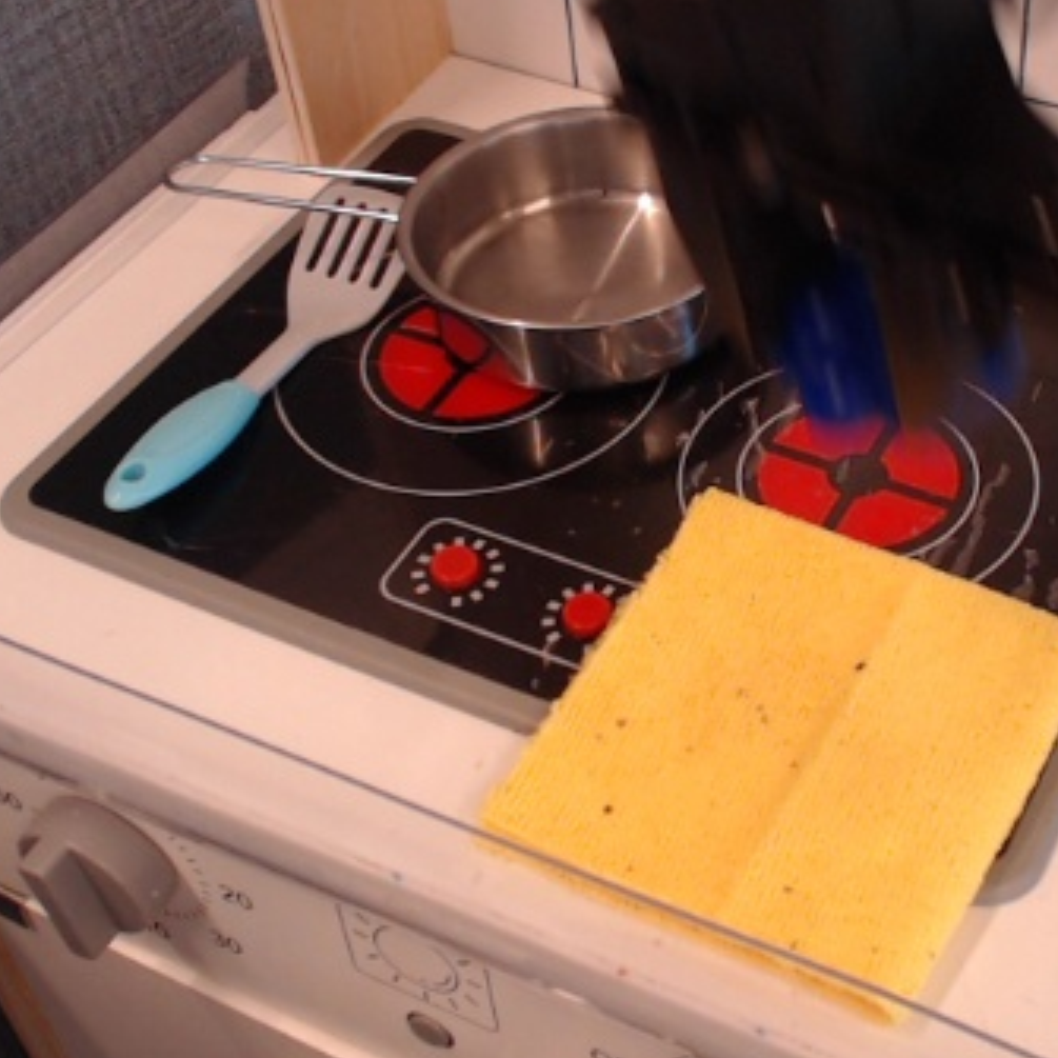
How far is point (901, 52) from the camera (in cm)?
31.0
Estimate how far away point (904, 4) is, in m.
0.30
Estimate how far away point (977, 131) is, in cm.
31.0
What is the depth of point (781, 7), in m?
0.29
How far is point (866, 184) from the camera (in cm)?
33.1
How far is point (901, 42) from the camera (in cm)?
30.8
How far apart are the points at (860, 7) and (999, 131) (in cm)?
3.2
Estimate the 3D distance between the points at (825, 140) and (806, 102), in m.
0.007
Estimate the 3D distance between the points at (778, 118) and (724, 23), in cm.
1.8
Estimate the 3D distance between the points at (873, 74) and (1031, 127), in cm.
2.7
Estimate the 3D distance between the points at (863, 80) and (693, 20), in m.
0.04
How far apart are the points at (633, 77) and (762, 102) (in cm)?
4.5
